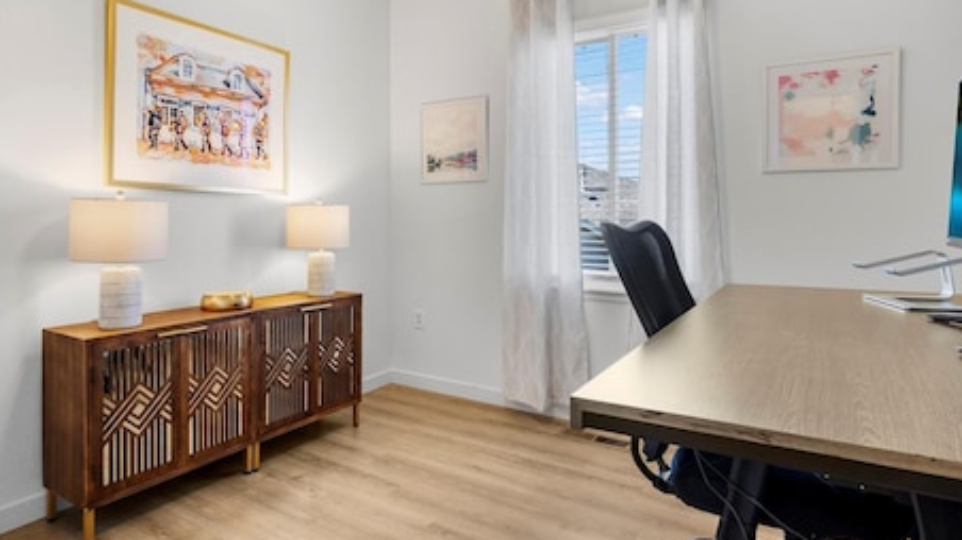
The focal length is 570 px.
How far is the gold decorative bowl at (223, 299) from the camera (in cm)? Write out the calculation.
Edge pixels: (200, 302), (253, 299)
Physical size ≈ 23.4 cm
Apparent size = √((253 - 200)² + (302 - 299)²) = 53 px
Distance from the camera = focal length · physical size / apparent size = 570 · 23.4 / 53 = 251.7 cm
